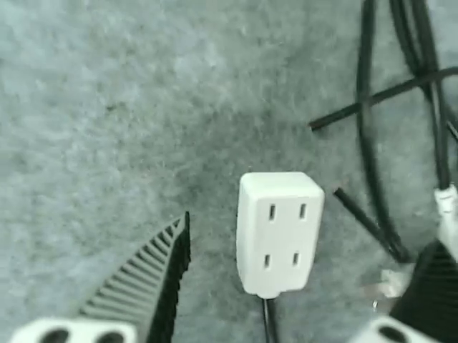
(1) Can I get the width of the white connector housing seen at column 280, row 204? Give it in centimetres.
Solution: 3 centimetres
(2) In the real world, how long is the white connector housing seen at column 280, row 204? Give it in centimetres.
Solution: 5 centimetres
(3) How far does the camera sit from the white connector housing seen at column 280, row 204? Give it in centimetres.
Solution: 12 centimetres
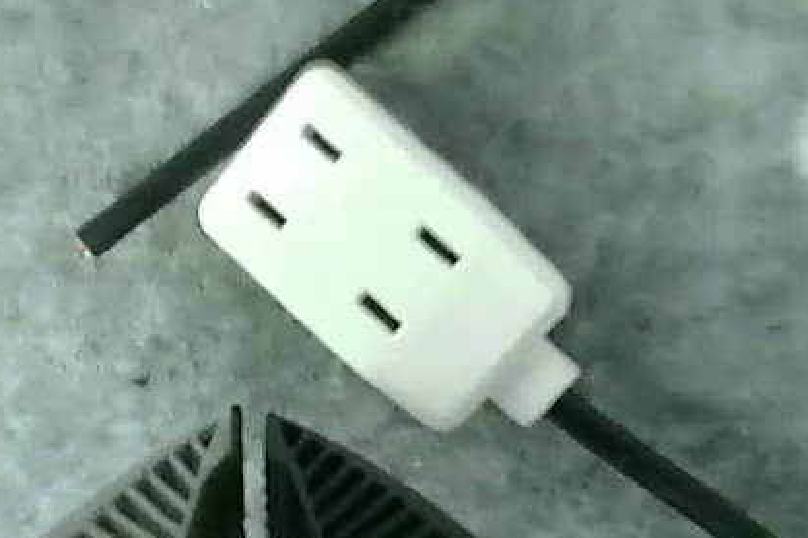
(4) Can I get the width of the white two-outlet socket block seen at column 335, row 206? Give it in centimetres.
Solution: 3 centimetres
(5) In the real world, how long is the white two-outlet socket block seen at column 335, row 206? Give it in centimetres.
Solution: 6 centimetres
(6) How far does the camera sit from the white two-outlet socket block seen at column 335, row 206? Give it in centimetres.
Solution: 12 centimetres
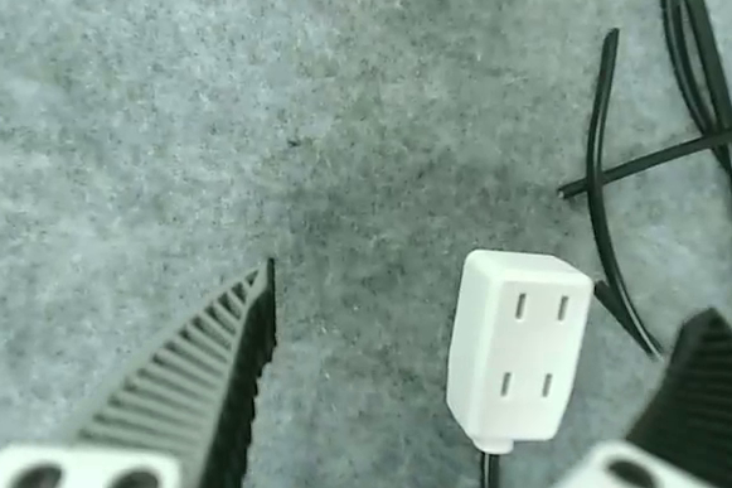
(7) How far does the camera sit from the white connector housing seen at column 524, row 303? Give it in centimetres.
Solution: 15 centimetres
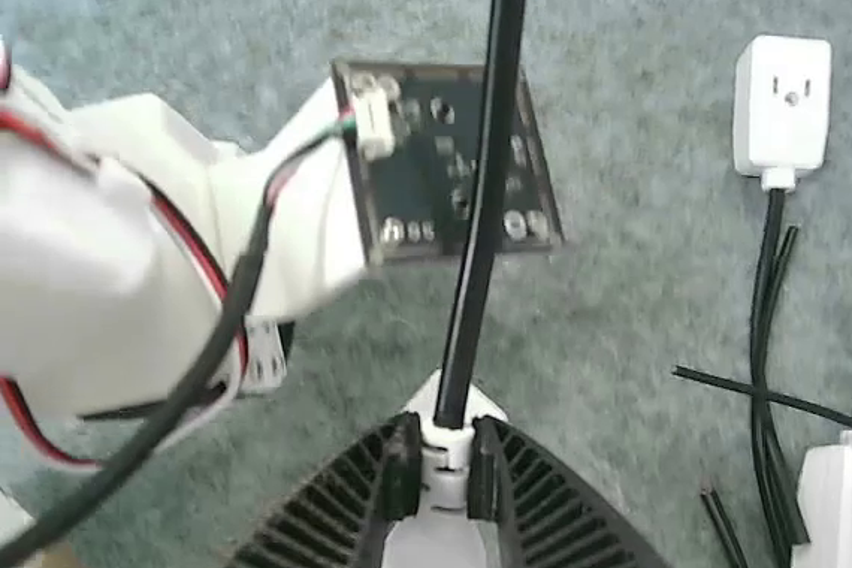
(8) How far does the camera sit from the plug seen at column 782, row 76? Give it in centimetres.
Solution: 25 centimetres
